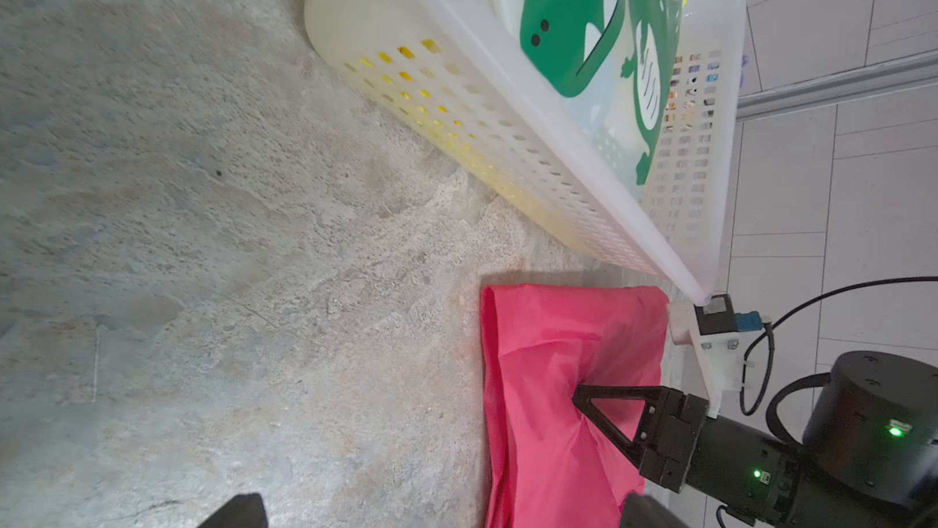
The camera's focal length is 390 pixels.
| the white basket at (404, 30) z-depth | 11 centimeters |
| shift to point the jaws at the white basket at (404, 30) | 1 centimeter left, 10 centimeters up |
